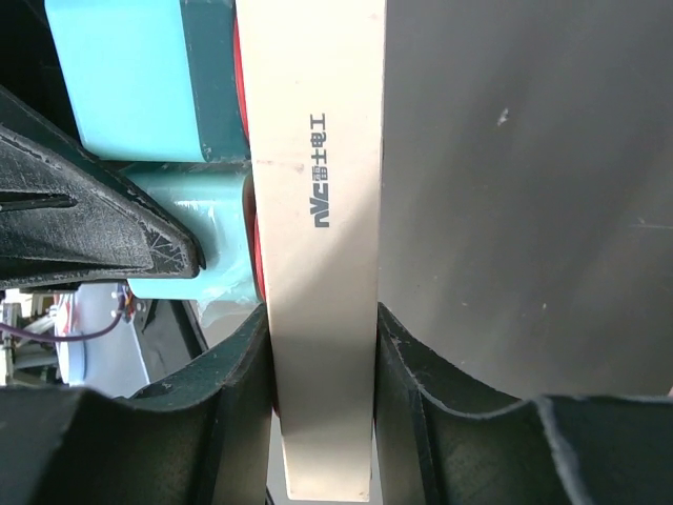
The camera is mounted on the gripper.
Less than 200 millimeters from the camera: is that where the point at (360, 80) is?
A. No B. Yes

B

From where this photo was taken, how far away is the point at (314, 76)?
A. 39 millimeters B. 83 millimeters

B

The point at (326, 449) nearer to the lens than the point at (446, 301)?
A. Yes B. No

A

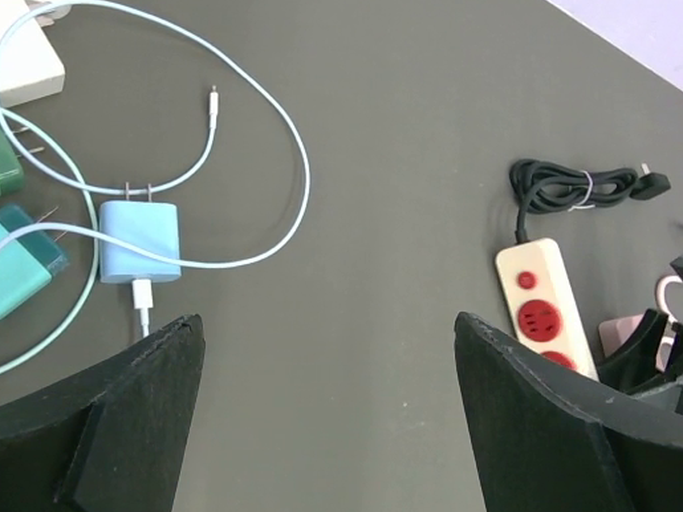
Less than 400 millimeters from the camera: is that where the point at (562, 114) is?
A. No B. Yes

A

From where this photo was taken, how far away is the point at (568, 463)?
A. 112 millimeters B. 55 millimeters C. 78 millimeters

C

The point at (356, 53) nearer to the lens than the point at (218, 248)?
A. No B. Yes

A

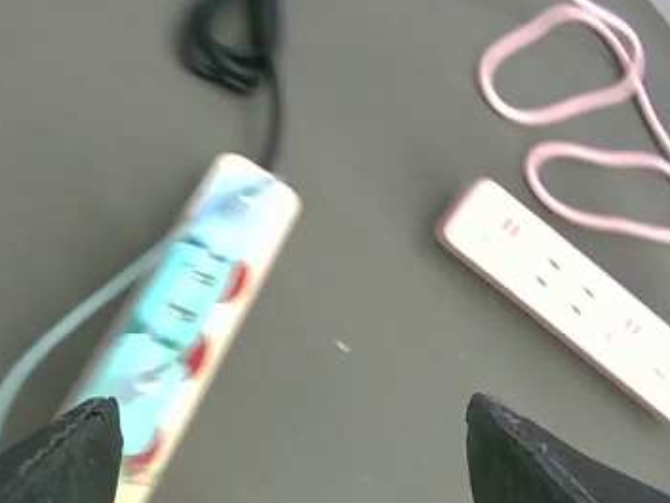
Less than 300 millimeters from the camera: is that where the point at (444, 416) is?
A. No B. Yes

A

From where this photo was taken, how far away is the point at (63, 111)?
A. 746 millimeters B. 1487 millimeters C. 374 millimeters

C

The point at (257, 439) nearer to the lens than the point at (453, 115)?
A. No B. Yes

B

